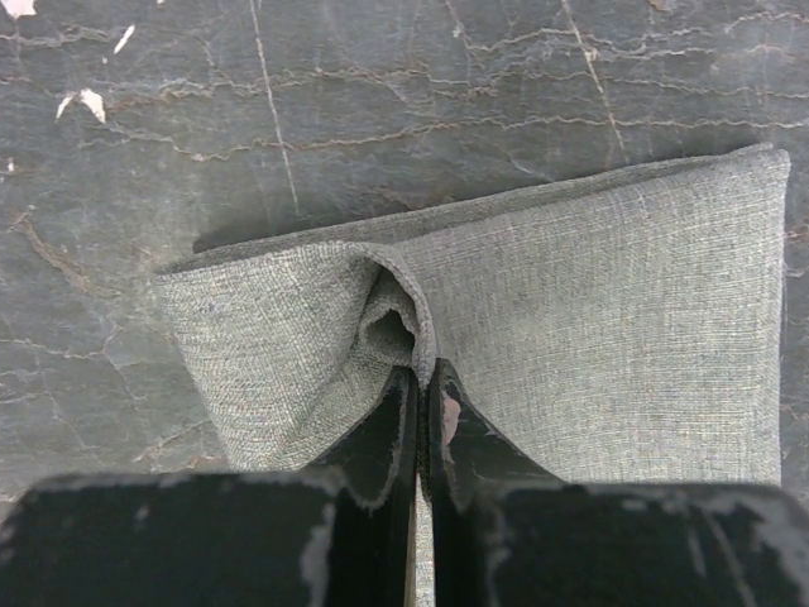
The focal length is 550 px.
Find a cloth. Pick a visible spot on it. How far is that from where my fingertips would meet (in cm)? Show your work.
Where the fingertips would meet: pixel (425, 373), depth: about 14.9 cm
Cloth: pixel (589, 287), depth: about 16.4 cm
Forward = object depth - fingertip depth = 16.4 - 14.9 = 1.5 cm
Right of the fingertips: about 4.9 cm
Down from the fingertips: about -2.4 cm
Straight-line distance = sqrt(forward^2 + right^2 + down^2) = sqrt(1.5^2 + 4.9^2 + (-2.4)^2) = 5.7 cm
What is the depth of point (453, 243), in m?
0.154
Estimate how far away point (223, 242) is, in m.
0.148
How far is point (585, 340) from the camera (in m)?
0.171
